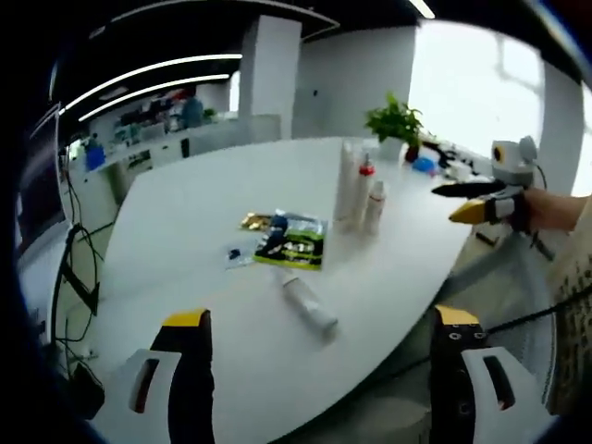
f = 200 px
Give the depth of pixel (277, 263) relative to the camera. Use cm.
I'd estimate 31.9 centimetres.
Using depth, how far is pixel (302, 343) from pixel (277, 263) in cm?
I get 14.4 centimetres.
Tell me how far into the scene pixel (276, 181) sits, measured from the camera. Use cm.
60.3 centimetres, roughly.
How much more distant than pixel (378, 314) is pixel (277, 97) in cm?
by 207.5 centimetres
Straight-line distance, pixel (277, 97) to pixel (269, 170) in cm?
Approximately 234.8 centimetres.
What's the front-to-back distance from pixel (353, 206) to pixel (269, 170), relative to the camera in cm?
30.4 centimetres.
